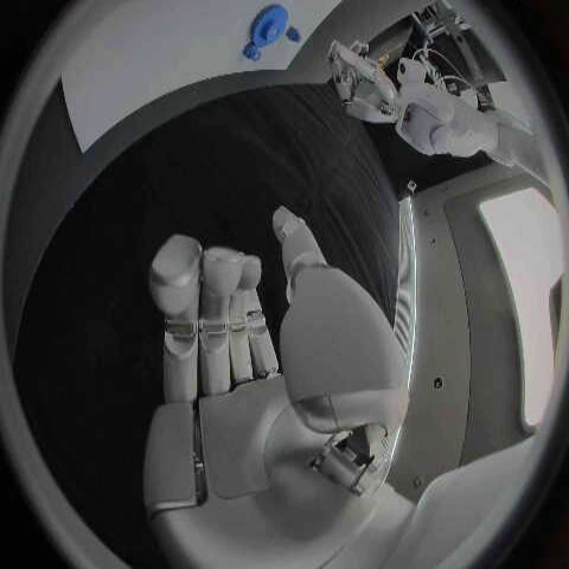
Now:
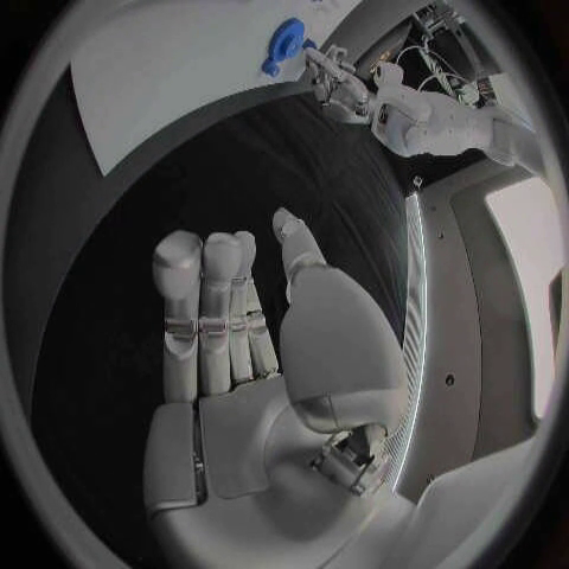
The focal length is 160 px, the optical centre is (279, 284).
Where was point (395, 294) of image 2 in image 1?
[384, 296]
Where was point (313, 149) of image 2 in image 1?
[305, 145]
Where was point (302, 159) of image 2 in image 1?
[294, 154]
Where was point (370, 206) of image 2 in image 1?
[362, 206]
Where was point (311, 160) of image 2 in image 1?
[302, 156]
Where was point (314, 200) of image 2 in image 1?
[304, 196]
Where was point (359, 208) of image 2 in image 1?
[351, 207]
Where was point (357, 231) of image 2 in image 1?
[347, 230]
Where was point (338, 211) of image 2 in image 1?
[328, 209]
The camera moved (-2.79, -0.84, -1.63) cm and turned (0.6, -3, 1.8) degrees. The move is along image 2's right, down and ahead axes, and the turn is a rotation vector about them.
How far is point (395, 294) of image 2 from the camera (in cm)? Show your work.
Same point in image 1: (384, 296)
Lens distortion: too large to triangulate
Depth ≈ 120.6 cm
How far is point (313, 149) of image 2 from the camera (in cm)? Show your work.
Same point in image 1: (305, 145)
Lens distortion: too large to triangulate
Depth ≈ 86.6 cm
